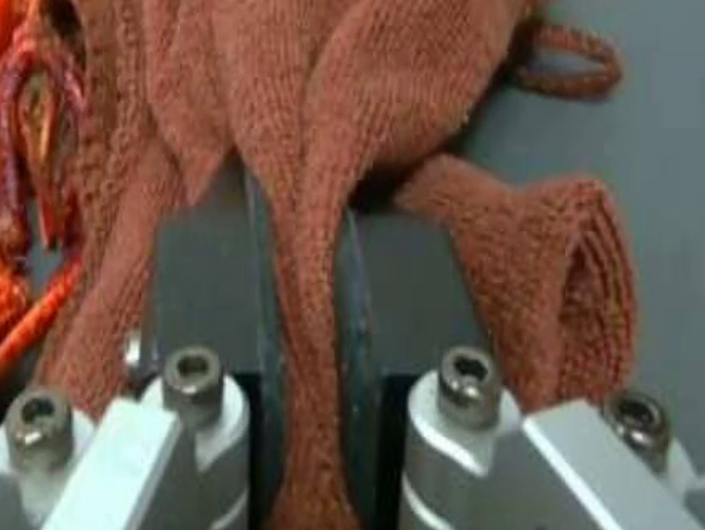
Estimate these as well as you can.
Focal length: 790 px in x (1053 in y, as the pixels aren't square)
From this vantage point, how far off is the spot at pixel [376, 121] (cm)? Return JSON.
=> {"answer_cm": 12.9}
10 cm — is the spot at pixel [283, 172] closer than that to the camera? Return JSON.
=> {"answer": false}
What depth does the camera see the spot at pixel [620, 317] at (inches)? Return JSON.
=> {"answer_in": 5.5}
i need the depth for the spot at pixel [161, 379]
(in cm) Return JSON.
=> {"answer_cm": 9.1}
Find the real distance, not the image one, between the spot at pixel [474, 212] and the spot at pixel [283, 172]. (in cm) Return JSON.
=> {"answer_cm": 3.2}
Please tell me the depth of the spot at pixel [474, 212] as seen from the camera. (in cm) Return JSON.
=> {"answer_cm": 13.2}
